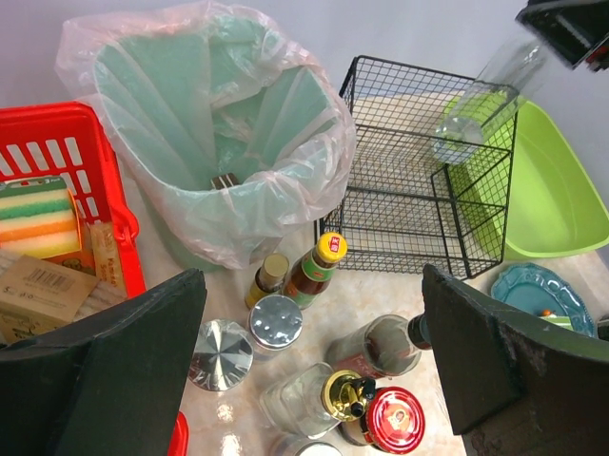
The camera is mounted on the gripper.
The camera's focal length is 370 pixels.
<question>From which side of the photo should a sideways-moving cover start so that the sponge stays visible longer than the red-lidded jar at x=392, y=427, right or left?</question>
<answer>Right</answer>
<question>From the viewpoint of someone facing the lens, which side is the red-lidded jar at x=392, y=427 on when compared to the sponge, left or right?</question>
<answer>Left</answer>
